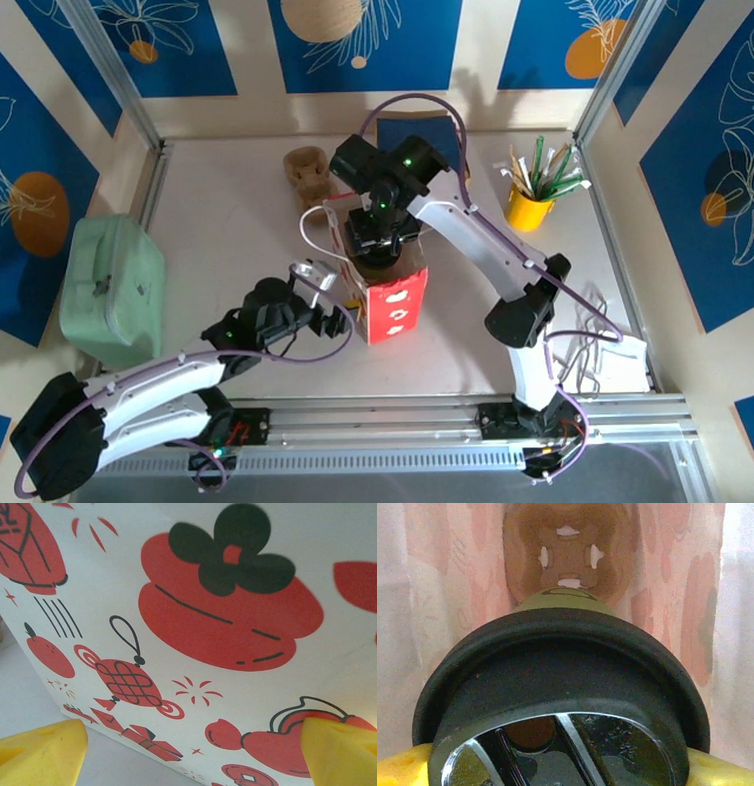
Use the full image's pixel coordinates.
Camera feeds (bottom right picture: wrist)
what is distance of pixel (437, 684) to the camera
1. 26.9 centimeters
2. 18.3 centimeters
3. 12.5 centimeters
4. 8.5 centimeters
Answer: 4.
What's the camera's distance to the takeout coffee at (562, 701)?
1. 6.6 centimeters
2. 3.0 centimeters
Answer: 1.
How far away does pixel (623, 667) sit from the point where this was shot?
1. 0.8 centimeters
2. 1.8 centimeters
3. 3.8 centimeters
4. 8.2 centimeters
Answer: 4.
